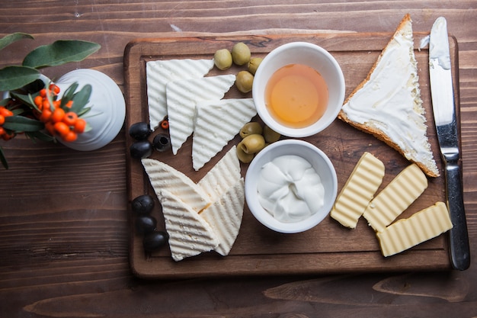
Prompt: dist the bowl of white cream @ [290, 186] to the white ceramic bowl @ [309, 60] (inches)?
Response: 4.2 in

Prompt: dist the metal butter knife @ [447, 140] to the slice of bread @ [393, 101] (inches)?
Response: 2.3 in

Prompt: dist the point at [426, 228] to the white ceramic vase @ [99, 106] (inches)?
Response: 11.8 in

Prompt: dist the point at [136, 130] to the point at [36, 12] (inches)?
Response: 6.0 in

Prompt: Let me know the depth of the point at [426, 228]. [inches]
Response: 22.3 in

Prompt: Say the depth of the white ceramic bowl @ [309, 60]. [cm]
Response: 55.0 cm

